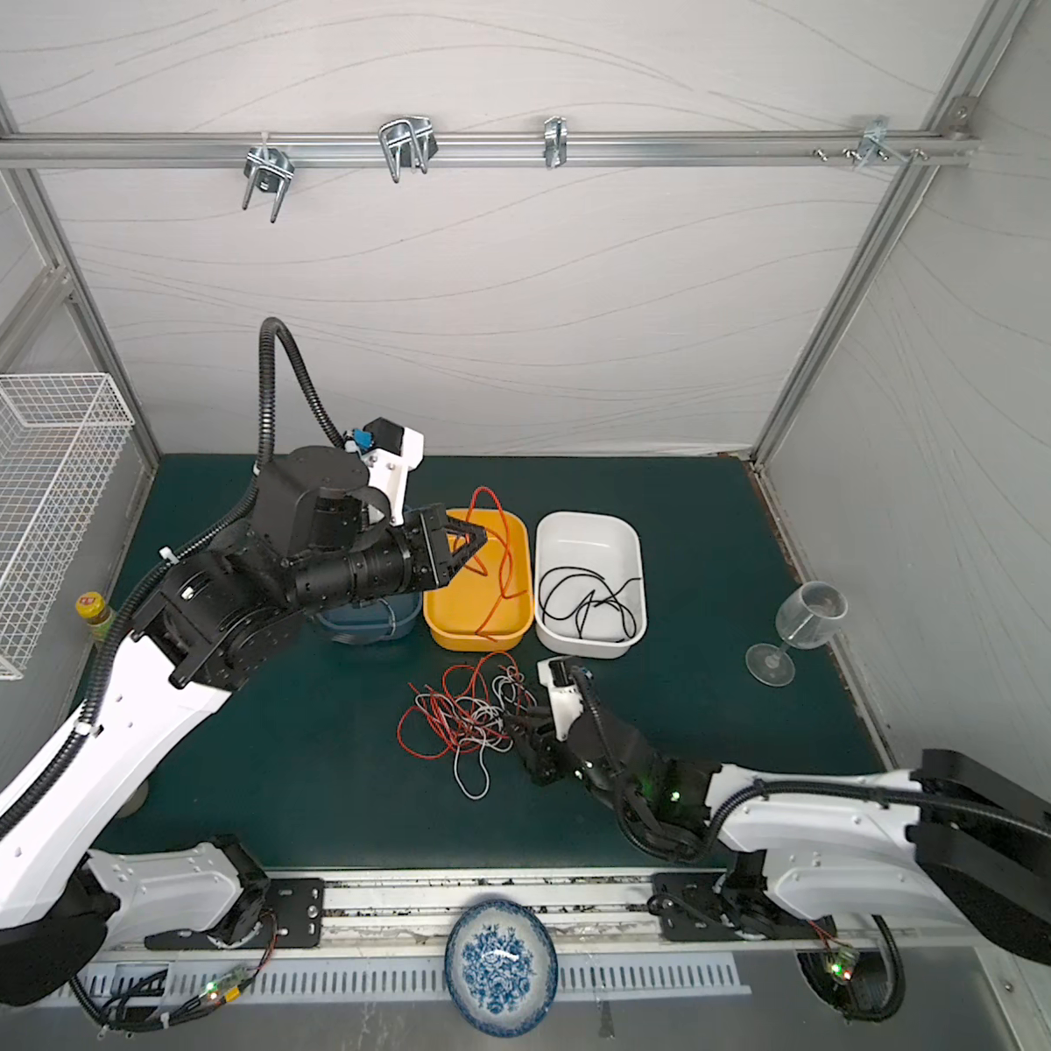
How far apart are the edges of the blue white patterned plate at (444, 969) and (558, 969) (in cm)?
12.2
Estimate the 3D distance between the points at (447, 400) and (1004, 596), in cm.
82.3
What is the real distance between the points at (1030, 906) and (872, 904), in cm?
15.1
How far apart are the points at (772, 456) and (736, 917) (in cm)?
83.7
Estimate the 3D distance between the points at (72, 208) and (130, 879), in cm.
85.8
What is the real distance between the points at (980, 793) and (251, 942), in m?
0.714
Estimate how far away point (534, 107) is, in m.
0.810
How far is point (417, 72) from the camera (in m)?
0.774
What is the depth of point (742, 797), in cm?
57.0
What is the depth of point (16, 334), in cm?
82.5
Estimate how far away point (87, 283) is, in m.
0.981
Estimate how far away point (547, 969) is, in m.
0.684
